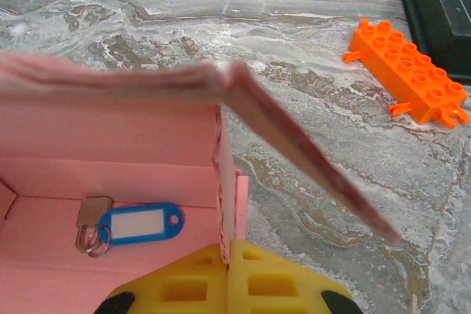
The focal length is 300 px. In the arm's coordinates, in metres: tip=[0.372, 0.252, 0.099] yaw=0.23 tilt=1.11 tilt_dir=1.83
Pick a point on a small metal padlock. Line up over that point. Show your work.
Small metal padlock: at (94, 208)
Where the gripper would land: (236, 307)
Gap right in the picture ≈ -0.077 m
Gap up in the picture ≈ 0.048 m
Picture right, in the arm's axes = (cos(yaw), sin(yaw)) = (cos(0.23), sin(0.23)) = (0.974, 0.228)
Picture up, in the arm's axes = (-sin(yaw), cos(yaw)) = (-0.228, 0.974)
Move = gap right × picture right + gap up × picture up = -0.077 × (0.974, 0.228) + 0.048 × (-0.228, 0.974) = (-0.086, 0.029) m
Goal = tip + move = (0.372, 0.252) + (-0.086, 0.029) = (0.286, 0.281) m
Distance to move = √((-0.086)² + 0.029²) = 0.091 m
Lined up already (within 0.02 m)? 0.091 ≥ 0.02, so no
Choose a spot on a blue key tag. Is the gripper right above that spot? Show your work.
Blue key tag: at (154, 222)
Where the gripper would land: (236, 307)
Gap right in the picture ≈ -0.042 m
Gap up in the picture ≈ 0.039 m
Picture right, in the arm's axes = (cos(yaw), sin(yaw)) = (cos(0.23), sin(0.23)) = (0.974, 0.228)
Picture up, in the arm's axes = (-sin(yaw), cos(yaw)) = (-0.228, 0.974)
Move = gap right × picture right + gap up × picture up = -0.042 × (0.974, 0.228) + 0.039 × (-0.228, 0.974) = (-0.050, 0.028) m
Goal = tip + move = (0.372, 0.252) + (-0.050, 0.028) = (0.322, 0.280) m
Distance to move = √((-0.050)² + 0.028²) = 0.057 m
Lined up (within 0.02 m)? 0.057 ≥ 0.02, so no
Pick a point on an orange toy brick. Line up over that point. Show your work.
Orange toy brick: at (421, 87)
Where the gripper would land: (236, 307)
Gap right in the picture ≈ 0.138 m
Gap up in the picture ≈ 0.134 m
Picture right, in the arm's axes = (cos(yaw), sin(yaw)) = (cos(0.23), sin(0.23)) = (0.974, 0.228)
Picture up, in the arm's axes = (-sin(yaw), cos(yaw)) = (-0.228, 0.974)
Move = gap right × picture right + gap up × picture up = 0.138 × (0.974, 0.228) + 0.134 × (-0.228, 0.974) = (0.104, 0.162) m
Goal = tip + move = (0.372, 0.252) + (0.104, 0.162) = (0.476, 0.414) m
Distance to move = √(0.104² + 0.162²) = 0.193 m
Lined up already (within 0.02 m)? 0.193 ≥ 0.02, so no
